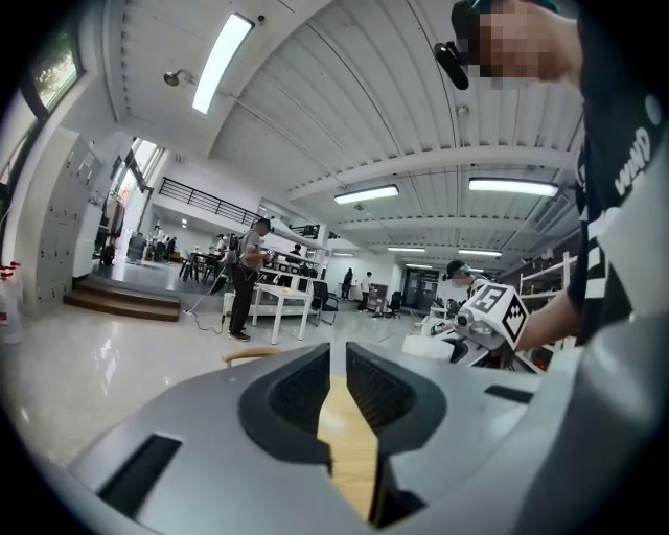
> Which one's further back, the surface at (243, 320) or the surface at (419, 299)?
The surface at (419, 299).
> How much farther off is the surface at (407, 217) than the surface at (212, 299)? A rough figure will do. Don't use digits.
One hundred nine centimetres.
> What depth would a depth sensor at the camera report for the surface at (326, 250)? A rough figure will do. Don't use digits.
Four hundred thirty-one centimetres.
